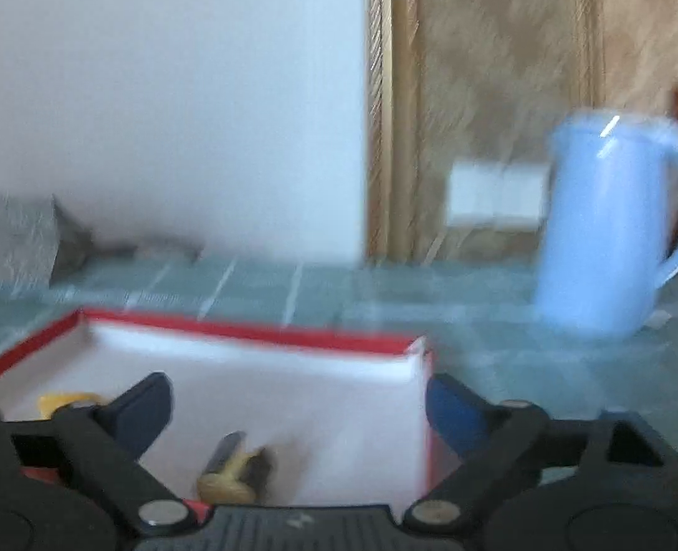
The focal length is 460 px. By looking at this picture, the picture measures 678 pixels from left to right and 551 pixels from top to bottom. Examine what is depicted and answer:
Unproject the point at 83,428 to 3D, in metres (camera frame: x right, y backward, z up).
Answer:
(-0.048, -0.076, -0.030)

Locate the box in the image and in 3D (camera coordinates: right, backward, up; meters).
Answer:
(239,336), at (-0.081, -0.373, -0.050)

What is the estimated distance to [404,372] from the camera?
356mm

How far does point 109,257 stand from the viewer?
2.134ft

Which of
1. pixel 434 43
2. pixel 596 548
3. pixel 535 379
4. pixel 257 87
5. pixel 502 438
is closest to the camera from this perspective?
pixel 596 548

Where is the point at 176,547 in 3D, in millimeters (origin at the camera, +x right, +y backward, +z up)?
(-19, -48, -34)

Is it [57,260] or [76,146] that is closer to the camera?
[57,260]

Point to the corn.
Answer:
[61,399]

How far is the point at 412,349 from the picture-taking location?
355mm

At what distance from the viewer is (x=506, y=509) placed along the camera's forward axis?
5.7 centimetres

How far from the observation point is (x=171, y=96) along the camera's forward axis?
74.1cm

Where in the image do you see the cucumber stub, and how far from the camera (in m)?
(236,468), 0.213 m

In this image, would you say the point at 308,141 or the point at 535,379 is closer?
the point at 535,379

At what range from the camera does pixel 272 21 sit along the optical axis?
2.324 feet

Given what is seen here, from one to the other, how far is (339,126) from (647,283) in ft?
1.79

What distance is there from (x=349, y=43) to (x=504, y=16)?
26.8cm

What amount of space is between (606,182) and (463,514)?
47.4 centimetres

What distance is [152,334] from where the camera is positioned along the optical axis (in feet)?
1.25

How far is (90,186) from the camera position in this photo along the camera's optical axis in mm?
780
